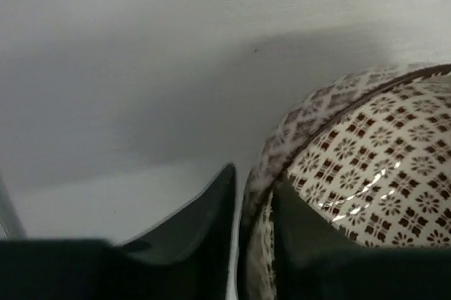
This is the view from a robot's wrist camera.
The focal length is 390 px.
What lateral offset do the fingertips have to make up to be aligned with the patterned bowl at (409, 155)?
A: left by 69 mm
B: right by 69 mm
B
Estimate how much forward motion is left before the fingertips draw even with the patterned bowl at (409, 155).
21 mm
